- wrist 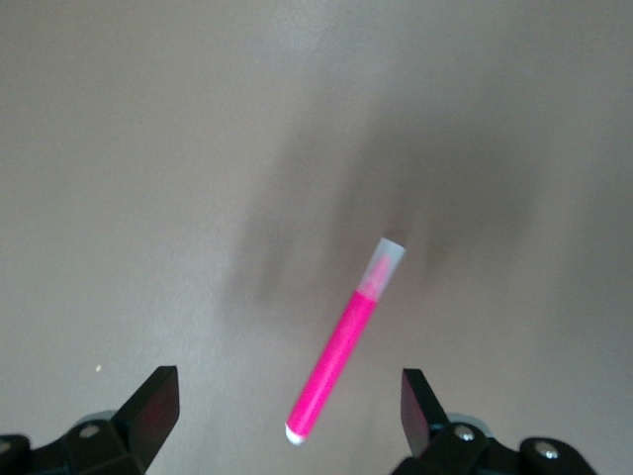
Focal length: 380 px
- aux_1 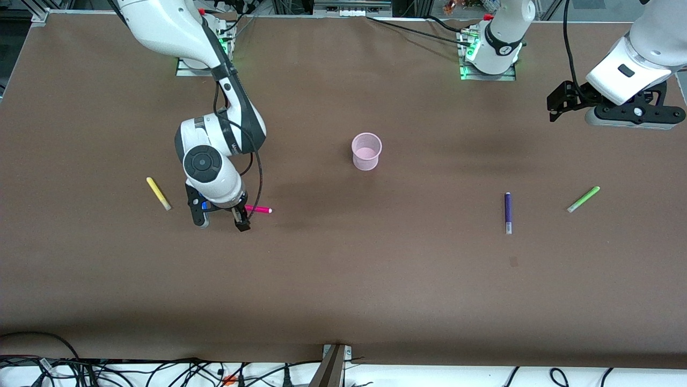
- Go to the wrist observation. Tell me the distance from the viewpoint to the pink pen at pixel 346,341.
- 9.1 inches.
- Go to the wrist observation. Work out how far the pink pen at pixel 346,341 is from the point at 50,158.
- 8.3 inches.
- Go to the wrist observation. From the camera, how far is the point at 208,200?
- 9.2 inches.
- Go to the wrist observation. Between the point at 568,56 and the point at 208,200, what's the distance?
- 9.3 inches.
